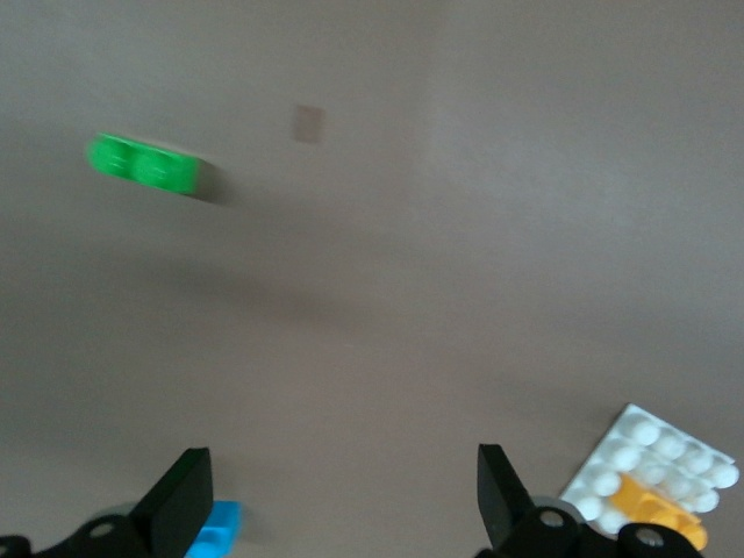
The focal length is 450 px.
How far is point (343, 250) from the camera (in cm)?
40.6
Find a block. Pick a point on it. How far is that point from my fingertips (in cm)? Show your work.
Where the fingertips would meet: at (347, 454), depth ≈ 16.4 cm
Block: at (114, 156), depth ≈ 33.7 cm
Forward = object depth − fingertip depth = 33.7 − 16.4 = 17.3 cm
Right of the fingertips ≈ -18.7 cm
Down from the fingertips ≈ -15.9 cm
Straight-line distance = √(forward² + right² + down²) = √(17.3² + (-18.7)² + (-15.9)²) = 30.0 cm
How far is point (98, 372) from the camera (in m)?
0.428
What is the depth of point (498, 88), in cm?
37.9
